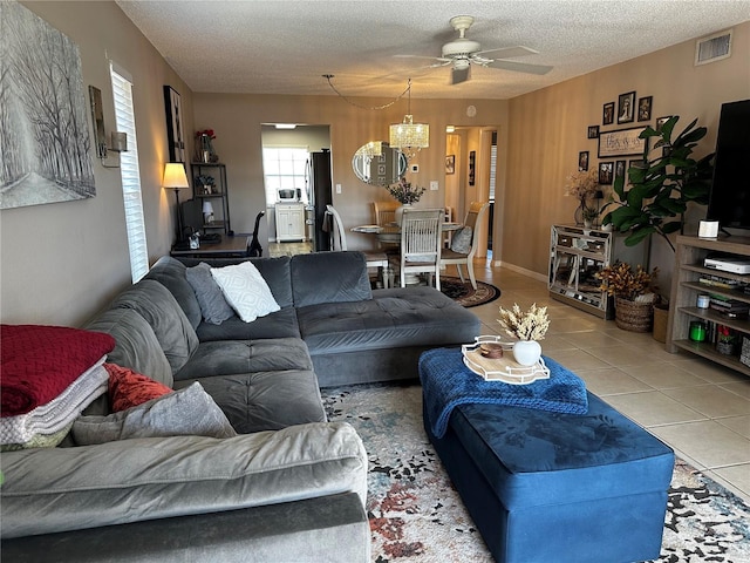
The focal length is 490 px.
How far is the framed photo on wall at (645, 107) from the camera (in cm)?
463.7
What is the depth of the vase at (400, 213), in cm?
608.4
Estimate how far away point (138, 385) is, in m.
1.459
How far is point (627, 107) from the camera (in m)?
4.863
